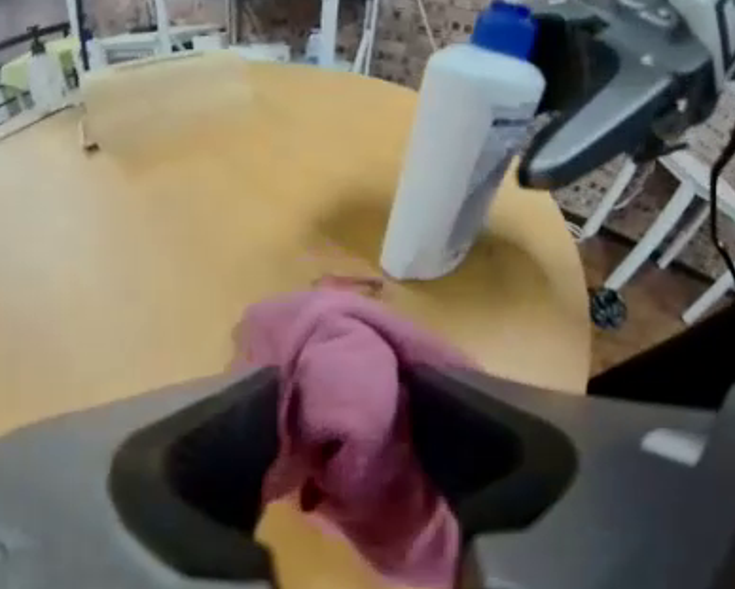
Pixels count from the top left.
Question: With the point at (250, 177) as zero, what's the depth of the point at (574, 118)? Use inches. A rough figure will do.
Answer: -6 inches

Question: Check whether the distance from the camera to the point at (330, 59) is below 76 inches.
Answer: Yes

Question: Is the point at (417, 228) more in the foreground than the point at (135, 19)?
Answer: Yes

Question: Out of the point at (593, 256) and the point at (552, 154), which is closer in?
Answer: The point at (552, 154)

